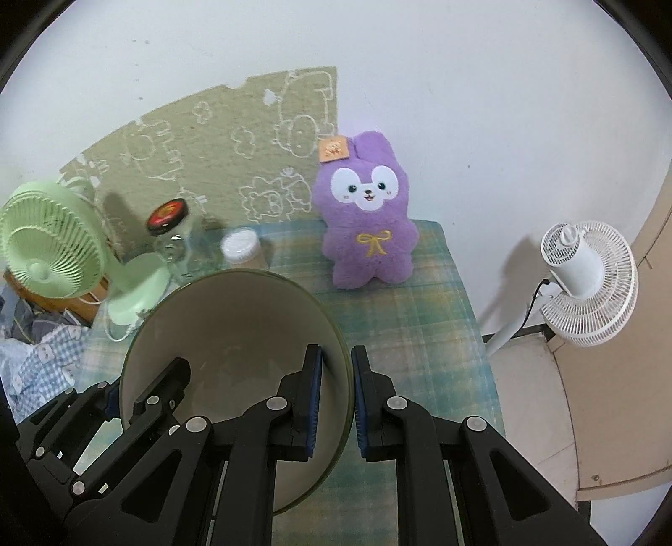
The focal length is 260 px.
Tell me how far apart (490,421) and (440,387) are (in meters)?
0.082

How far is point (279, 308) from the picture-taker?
0.435 ft

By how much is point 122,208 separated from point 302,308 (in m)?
0.530

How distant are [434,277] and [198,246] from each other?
358mm

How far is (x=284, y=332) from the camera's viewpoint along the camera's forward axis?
136 millimetres

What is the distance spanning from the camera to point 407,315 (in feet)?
1.116

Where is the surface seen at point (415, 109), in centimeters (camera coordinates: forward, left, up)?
(30.1, -11.8, 26.0)

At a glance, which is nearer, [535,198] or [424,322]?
[424,322]

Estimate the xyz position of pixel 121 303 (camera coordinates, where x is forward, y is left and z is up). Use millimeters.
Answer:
(363, 397, -29)

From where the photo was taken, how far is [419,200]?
1.427 feet

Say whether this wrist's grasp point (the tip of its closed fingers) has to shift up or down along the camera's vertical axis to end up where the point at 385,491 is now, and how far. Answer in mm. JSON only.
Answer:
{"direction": "down", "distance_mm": 181}

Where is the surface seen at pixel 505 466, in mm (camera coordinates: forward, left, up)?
(48, -48, -51)

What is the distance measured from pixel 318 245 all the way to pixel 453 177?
269 mm

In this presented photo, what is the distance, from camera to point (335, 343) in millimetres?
110

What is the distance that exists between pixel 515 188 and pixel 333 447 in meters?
0.545

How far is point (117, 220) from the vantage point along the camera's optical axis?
40.6 centimetres

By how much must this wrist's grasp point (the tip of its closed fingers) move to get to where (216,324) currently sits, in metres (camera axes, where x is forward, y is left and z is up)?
(0.013, 0.071, 0.015)

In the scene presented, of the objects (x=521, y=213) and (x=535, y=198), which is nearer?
(x=535, y=198)

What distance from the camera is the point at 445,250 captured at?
410 mm

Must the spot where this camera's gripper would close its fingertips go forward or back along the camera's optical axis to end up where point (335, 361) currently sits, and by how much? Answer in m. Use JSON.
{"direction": "back", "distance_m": 0.020}

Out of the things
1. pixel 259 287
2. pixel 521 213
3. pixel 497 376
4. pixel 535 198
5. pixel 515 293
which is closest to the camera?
pixel 259 287

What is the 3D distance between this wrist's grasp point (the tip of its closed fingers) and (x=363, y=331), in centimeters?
20.6

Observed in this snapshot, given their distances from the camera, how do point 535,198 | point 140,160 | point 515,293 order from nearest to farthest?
1. point 140,160
2. point 535,198
3. point 515,293

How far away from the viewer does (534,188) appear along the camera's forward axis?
390mm

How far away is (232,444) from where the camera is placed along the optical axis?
64mm

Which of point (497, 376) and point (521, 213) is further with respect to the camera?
point (497, 376)

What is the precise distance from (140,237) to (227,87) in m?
0.383
